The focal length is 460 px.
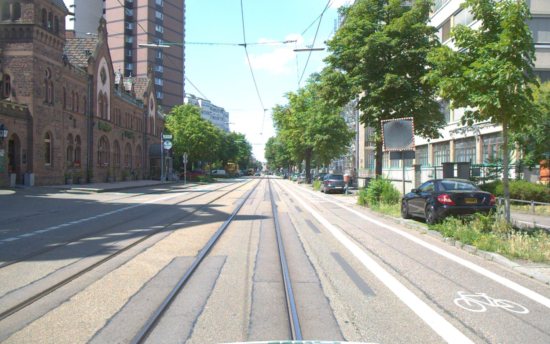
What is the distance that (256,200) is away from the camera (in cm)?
2386

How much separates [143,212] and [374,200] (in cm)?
924

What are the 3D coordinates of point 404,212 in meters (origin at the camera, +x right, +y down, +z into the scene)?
(4.17, 1.37, 15.37)

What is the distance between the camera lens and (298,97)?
188ft

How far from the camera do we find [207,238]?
409 inches

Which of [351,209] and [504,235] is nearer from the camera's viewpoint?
[504,235]

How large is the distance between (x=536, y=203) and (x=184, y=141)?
55.2m

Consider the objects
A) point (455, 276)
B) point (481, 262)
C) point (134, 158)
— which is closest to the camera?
point (455, 276)

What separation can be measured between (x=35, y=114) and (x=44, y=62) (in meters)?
3.57

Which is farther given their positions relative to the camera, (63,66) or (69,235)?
(63,66)

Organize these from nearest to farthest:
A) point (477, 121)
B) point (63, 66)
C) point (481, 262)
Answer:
1. point (481, 262)
2. point (477, 121)
3. point (63, 66)

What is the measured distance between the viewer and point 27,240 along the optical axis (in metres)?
10.1

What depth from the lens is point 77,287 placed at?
6002mm

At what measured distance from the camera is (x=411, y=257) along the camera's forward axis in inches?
337

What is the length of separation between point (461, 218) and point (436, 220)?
591 millimetres

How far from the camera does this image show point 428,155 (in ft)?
170

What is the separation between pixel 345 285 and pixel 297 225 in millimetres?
6893

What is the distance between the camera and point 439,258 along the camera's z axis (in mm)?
8614

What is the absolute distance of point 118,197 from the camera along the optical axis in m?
25.8

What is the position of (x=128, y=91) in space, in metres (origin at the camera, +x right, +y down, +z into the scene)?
(-17.21, -8.47, 52.72)

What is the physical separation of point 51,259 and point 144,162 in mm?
48864

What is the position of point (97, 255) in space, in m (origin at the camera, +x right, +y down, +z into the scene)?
(-3.26, 1.47, 8.30)

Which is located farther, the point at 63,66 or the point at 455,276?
the point at 63,66
